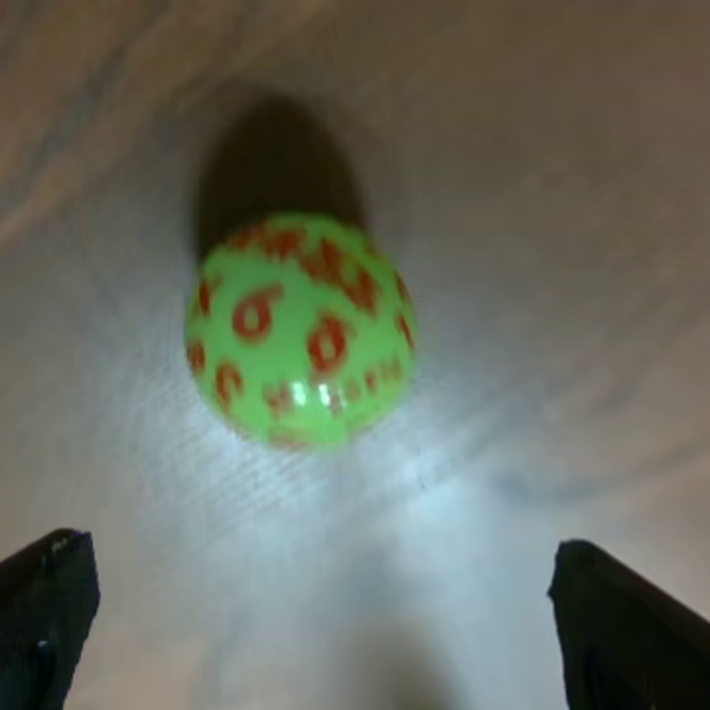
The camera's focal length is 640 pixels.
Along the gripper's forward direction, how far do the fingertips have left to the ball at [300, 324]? approx. 71 millimeters
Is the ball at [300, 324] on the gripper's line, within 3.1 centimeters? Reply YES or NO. YES
